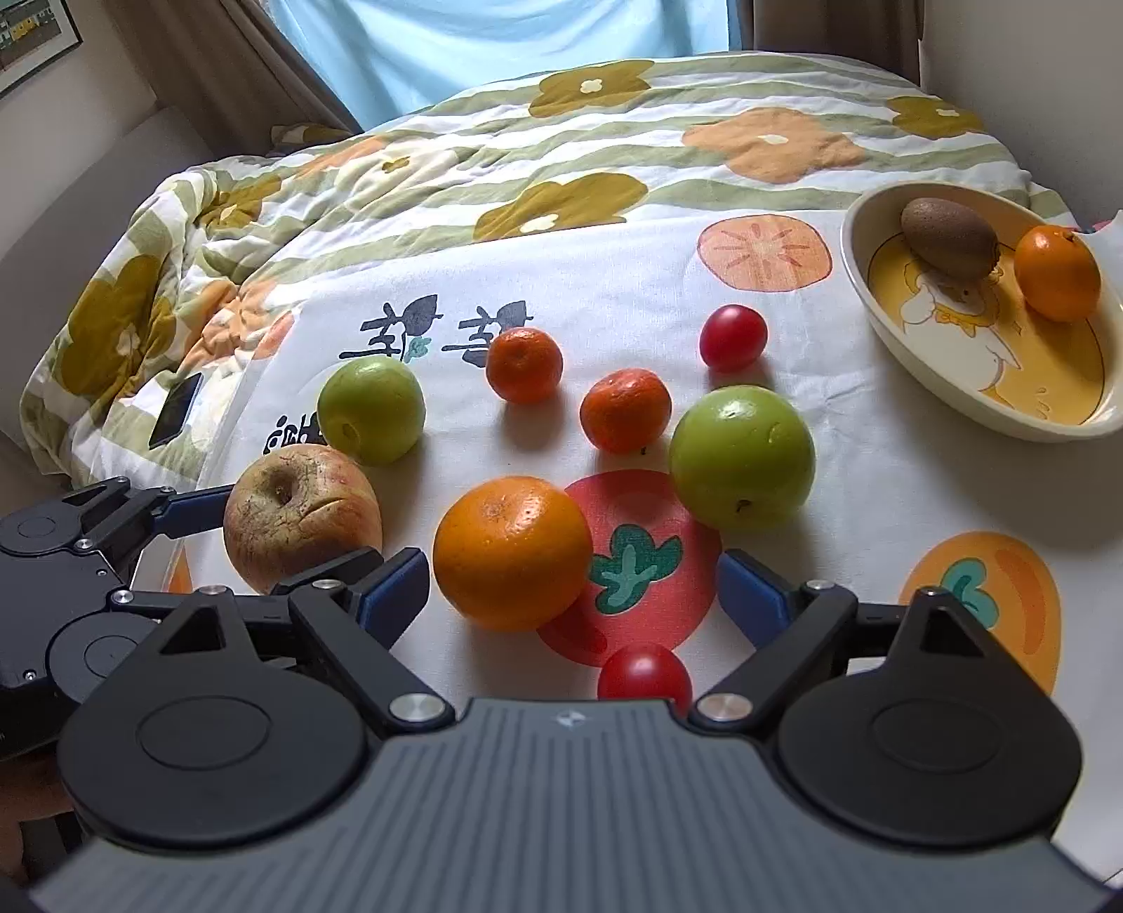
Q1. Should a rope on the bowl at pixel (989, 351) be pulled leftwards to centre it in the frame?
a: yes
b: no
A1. a: yes

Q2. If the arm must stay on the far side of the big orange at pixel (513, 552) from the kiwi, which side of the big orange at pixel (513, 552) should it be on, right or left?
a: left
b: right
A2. a: left

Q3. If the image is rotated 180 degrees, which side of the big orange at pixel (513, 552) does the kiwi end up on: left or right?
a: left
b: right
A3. a: left

